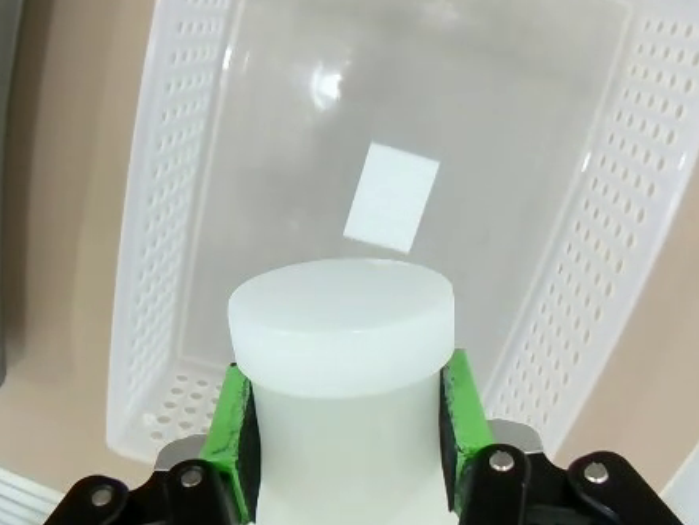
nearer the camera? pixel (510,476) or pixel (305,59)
Of the two, pixel (510,476) and pixel (305,59), the one nearest the camera is pixel (510,476).
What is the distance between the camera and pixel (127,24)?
The distance between the lens and pixel (127,24) is 9.8 in.
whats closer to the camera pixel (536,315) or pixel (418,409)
Comparing pixel (536,315) and pixel (418,409), the smaller distance from the camera belongs to pixel (418,409).
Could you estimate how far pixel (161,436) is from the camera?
The camera is separated from pixel (161,436) by 10.8 in.
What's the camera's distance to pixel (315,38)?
Pixel (315,38) appears at a camera distance of 9.9 in.
